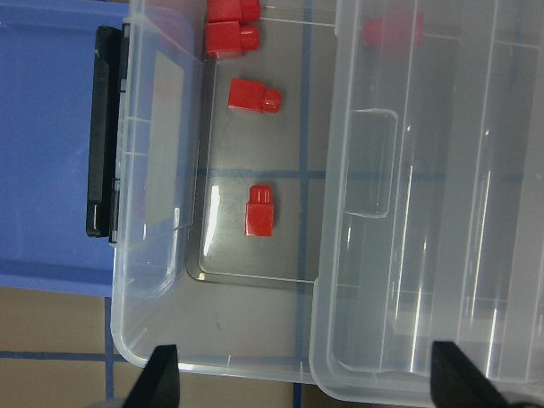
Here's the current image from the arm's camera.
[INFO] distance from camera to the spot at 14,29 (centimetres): 47.0
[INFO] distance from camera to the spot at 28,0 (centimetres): 45.2
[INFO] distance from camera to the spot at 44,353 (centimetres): 51.4
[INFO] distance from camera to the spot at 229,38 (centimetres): 42.8
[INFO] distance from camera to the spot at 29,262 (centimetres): 50.0
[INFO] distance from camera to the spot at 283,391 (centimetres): 50.6
